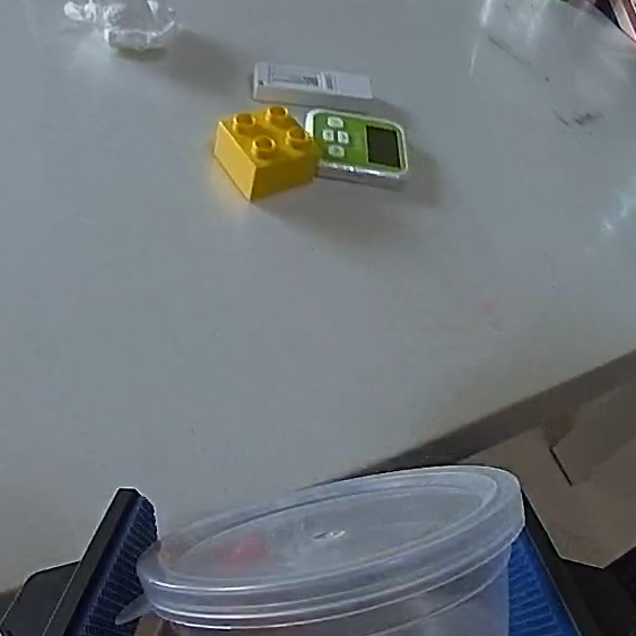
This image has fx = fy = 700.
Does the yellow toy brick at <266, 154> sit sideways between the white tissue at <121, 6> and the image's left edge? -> no
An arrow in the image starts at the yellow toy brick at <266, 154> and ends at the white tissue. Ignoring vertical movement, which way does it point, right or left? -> left
